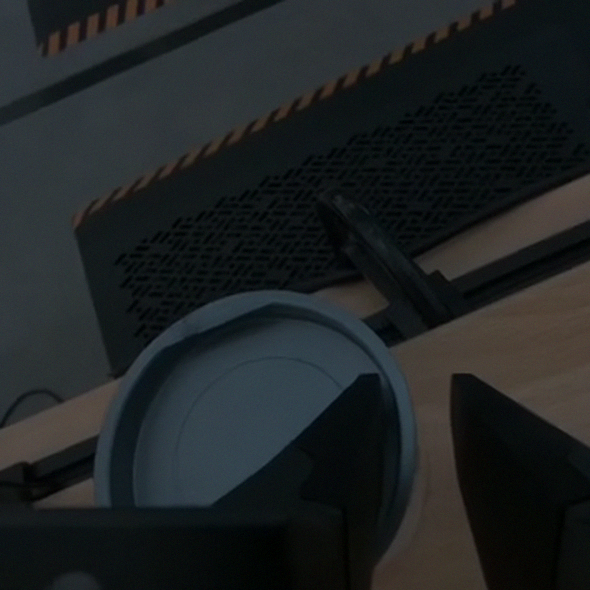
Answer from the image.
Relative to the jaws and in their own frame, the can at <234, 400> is 3.7 centimeters to the left, 0.2 centimeters down and 0.2 centimeters forward.
